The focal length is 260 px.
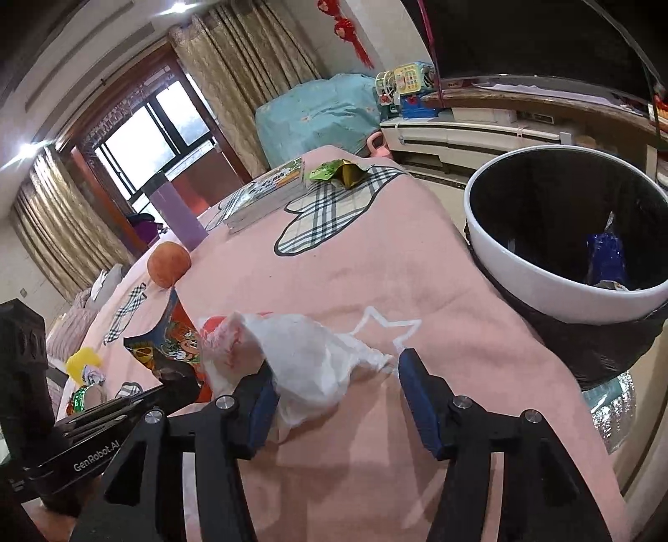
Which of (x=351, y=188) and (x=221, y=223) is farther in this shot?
(x=221, y=223)

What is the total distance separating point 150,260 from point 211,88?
2193 millimetres

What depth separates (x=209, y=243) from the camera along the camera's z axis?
0.467 metres

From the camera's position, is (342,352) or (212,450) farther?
(342,352)

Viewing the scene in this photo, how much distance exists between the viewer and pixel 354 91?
1319mm

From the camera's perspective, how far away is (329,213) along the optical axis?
30.3 centimetres

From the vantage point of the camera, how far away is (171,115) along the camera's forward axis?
8.097 feet

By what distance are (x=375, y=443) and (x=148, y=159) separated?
13.910 feet

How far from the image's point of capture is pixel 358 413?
0.124 metres

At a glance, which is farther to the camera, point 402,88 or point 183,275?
point 402,88

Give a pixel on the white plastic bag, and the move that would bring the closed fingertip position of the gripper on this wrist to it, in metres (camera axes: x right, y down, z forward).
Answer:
(301, 355), offset (-0.019, -0.004, -0.011)

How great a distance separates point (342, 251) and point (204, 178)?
380.2 cm

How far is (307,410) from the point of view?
0.383 ft

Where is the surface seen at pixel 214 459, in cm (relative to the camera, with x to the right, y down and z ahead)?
(-3.4, 4.7, 5.2)

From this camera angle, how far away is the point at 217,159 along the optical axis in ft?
10.088

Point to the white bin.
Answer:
(560,234)

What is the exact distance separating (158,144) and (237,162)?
189.8cm

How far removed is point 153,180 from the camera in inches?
15.66

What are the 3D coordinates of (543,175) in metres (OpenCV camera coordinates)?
(0.211, -0.115, 0.183)
